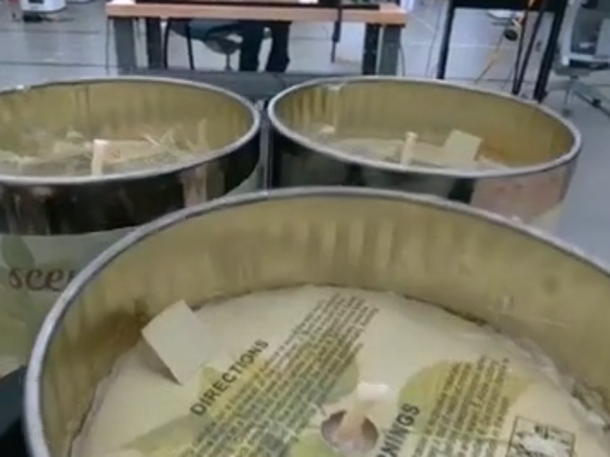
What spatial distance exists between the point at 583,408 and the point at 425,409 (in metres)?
0.025

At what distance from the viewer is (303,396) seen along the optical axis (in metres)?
0.083

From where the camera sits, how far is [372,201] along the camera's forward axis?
9.9 centimetres

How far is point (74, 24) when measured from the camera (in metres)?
5.694

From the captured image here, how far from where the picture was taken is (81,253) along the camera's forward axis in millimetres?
103

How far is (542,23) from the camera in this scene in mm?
2870

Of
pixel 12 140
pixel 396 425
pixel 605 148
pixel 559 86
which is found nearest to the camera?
pixel 396 425

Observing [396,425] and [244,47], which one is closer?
[396,425]

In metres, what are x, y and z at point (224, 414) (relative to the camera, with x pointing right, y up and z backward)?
(-0.012, -0.027, -0.079)

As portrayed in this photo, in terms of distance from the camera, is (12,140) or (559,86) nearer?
(12,140)

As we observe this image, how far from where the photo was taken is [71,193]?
0.321 feet

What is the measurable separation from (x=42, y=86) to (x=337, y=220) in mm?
99

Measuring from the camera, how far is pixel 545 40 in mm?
2852

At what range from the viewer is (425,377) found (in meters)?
0.088

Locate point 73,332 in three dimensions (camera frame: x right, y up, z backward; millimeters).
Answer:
(-33, -15, -76)

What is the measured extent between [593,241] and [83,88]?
8.427ft

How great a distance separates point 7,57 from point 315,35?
2791 millimetres

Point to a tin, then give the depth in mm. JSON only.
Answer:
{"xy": [408, 416], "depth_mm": 82}
